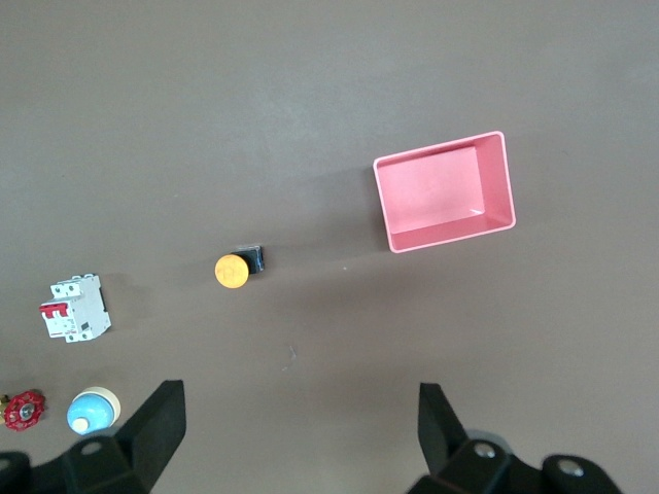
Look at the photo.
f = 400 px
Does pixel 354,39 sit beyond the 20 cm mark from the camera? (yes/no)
yes

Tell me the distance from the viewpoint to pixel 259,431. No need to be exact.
58 cm

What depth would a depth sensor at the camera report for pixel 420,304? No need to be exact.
54 cm

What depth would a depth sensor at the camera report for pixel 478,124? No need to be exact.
49 cm

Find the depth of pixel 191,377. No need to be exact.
56 cm

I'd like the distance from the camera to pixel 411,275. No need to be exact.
53 cm

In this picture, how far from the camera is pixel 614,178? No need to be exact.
50 cm

